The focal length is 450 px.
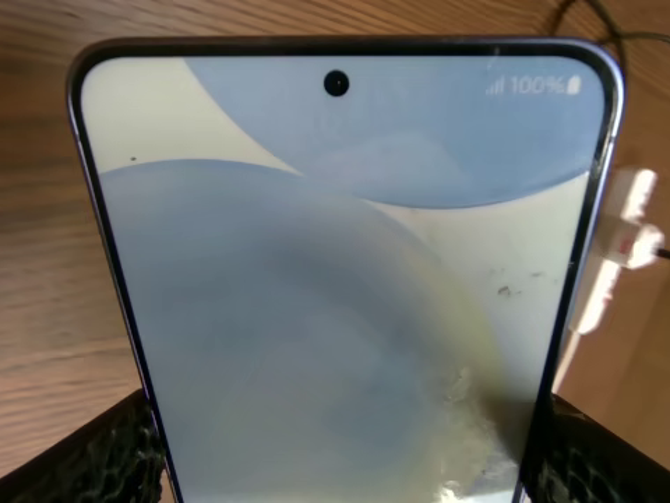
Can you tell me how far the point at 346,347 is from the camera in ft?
0.26

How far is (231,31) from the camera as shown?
0.652 ft

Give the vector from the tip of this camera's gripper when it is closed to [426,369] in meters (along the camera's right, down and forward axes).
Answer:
(0.013, -0.013, -0.015)

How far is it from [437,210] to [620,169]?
533 millimetres

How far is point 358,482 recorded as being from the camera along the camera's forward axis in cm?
9.4

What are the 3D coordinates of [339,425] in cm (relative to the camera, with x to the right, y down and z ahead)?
(0.1, 3.3, 8.7)

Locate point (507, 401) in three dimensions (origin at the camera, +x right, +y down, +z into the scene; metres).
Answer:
(0.031, 0.027, 0.081)

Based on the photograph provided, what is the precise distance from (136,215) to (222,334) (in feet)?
0.08

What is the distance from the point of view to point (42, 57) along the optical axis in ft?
0.54

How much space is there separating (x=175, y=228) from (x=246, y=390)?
0.109ft

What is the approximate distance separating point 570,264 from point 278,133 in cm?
4.8

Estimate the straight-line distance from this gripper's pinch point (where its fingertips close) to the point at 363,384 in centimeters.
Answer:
1.6

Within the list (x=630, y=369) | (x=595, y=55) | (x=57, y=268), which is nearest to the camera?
(x=595, y=55)

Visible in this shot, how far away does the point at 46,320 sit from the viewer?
19.8 centimetres

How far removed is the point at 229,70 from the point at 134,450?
0.214ft

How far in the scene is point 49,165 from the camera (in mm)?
178

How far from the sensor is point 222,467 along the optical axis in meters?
0.09

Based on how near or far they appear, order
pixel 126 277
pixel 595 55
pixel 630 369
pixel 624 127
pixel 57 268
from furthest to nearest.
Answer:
pixel 630 369
pixel 624 127
pixel 57 268
pixel 126 277
pixel 595 55

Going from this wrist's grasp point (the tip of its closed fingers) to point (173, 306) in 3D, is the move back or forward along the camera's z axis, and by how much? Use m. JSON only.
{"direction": "back", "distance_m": 0.017}

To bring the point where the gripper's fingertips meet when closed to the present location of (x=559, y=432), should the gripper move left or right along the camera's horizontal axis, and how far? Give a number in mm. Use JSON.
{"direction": "right", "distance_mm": 36}

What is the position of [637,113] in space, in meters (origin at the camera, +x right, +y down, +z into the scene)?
(0.329, -0.150, 0.477)

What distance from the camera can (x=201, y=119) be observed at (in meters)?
0.06

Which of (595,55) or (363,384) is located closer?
(595,55)

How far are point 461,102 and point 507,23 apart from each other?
0.29 metres

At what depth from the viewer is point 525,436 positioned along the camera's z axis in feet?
0.28

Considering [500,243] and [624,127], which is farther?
[624,127]

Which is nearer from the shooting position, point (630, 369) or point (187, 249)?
point (187, 249)
